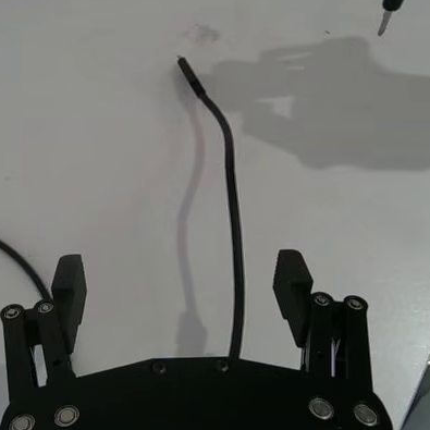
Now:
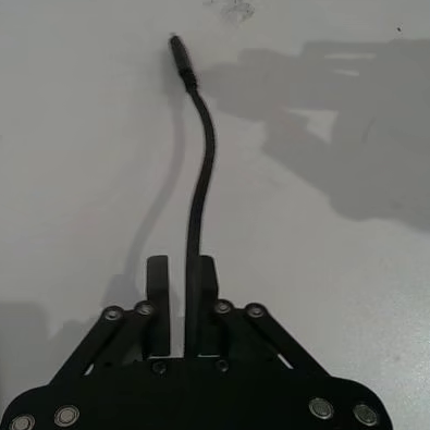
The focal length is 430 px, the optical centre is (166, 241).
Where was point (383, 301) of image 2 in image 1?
[351, 222]
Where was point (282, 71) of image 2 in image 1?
[248, 73]
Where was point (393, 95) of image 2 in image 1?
[332, 78]
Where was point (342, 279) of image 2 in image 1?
[318, 211]
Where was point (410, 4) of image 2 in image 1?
[333, 15]
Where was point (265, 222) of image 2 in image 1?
[254, 180]
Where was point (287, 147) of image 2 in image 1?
[261, 125]
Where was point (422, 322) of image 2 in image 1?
[382, 232]
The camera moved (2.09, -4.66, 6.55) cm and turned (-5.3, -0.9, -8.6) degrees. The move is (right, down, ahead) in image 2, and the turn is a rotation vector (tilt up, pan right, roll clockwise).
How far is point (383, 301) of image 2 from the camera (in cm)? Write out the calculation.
Match in image 1: (351, 222)
Lens distortion: small
With the camera's turn undone = (351, 222) rotated by (5.3, 0.9, 8.6) degrees = (364, 211)
Disparity in y = 211 − 301 = -90 px
Pixels from centre = 211 − 241 = -30 px
Depth = (focal length × move down − pixels from centre × move ahead) ÷ disparity = (430 × (-4.66) − (-30) × 6.55) ÷ (-90) = (-2003.8 − (-196.5)) ÷ (-90) = -1807.3 ÷ (-90) = 20.1 cm
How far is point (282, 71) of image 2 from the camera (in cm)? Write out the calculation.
Match in image 1: (248, 73)
Lens distortion: small
With the camera's turn undone = (248, 73) rotated by (5.3, 0.9, 8.6) degrees = (287, 40)
Disparity in y = 40 − 71 = -31 px
Pixels from centre = 40 − 241 = -201 px
Depth = (focal length × move down − pixels from centre × move ahead) ÷ disparity = (430 × (-4.66) − (-201) × 6.55) ÷ (-31) = (-2003.8 − (-1316.55)) ÷ (-31) = -687.25 ÷ (-31) = 22.2 cm
